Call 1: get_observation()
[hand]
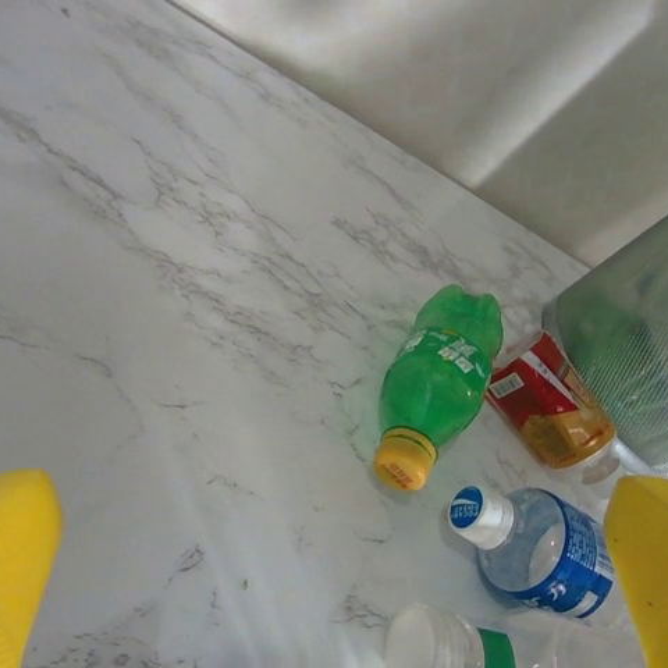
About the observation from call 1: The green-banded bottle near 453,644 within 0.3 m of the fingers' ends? yes
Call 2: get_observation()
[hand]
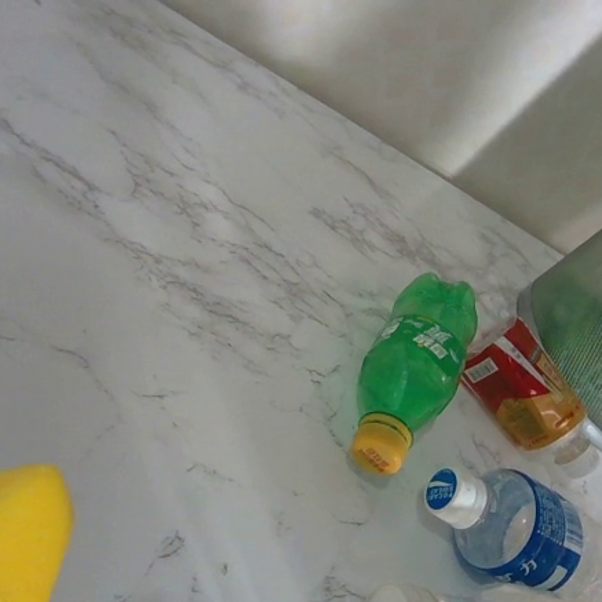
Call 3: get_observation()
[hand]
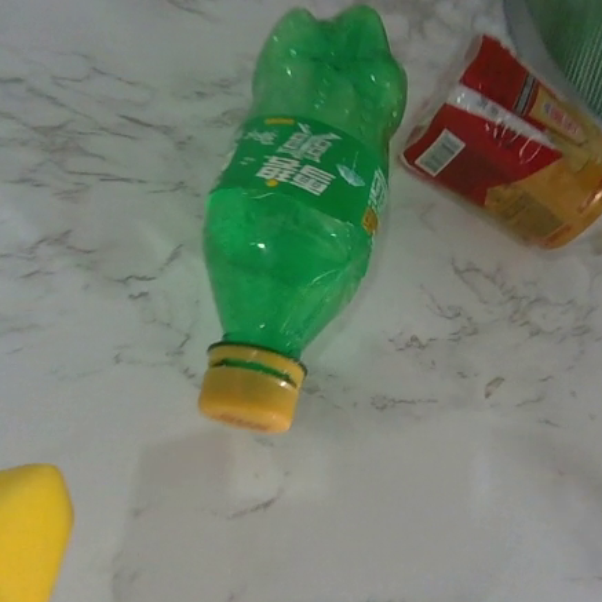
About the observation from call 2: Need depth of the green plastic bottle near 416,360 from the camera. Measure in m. 0.32
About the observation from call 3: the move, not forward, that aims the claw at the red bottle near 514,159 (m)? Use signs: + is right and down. [+0.07, -0.02]
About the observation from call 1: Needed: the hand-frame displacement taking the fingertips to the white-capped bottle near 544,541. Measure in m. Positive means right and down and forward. [+0.12, +0.17, +0.13]
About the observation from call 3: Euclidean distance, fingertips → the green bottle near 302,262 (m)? 0.09
